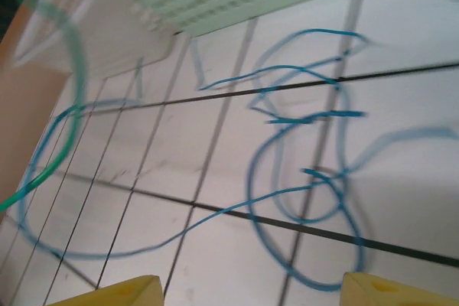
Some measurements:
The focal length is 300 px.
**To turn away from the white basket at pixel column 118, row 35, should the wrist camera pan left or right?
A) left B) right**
B)

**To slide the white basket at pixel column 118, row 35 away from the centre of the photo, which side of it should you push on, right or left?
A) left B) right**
B)

